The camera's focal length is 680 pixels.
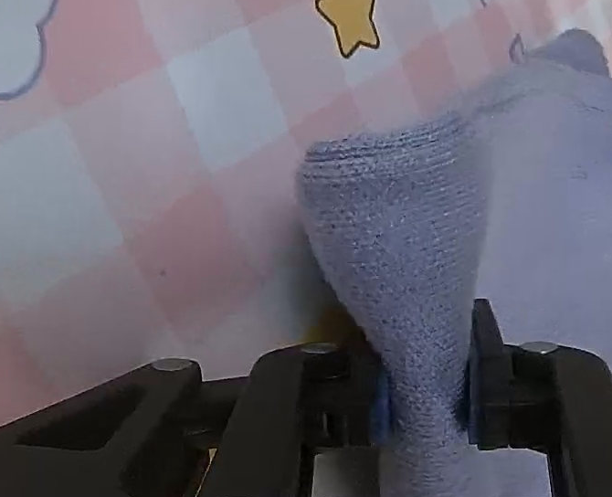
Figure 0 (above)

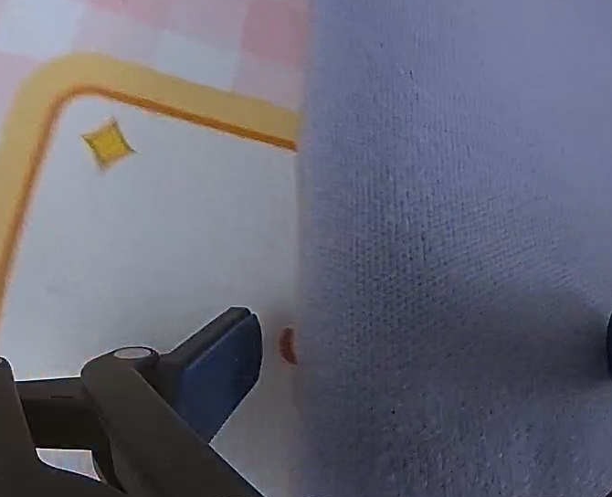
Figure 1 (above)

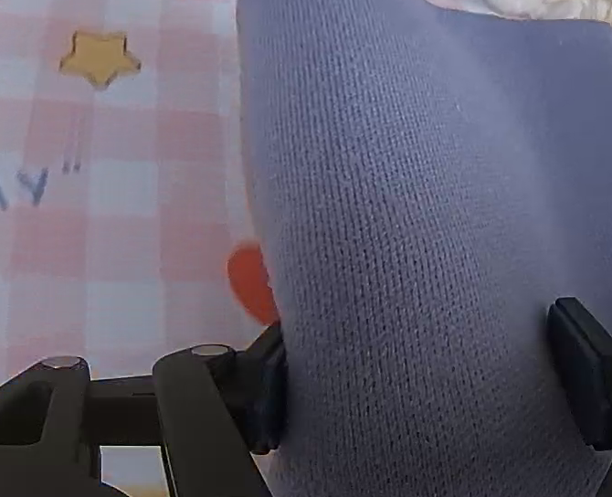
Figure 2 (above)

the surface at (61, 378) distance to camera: 96 mm
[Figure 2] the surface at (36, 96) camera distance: 254 mm
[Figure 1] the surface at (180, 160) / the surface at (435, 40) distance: 79 mm
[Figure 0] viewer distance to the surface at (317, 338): 158 mm
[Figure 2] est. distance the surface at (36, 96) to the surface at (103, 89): 29 mm
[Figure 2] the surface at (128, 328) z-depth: 214 mm
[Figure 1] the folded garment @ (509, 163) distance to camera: 152 mm
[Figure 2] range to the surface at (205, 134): 269 mm
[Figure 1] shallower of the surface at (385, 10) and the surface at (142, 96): the surface at (385, 10)
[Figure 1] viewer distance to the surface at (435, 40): 162 mm
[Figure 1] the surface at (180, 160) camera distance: 192 mm
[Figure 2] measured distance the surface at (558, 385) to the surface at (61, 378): 87 mm
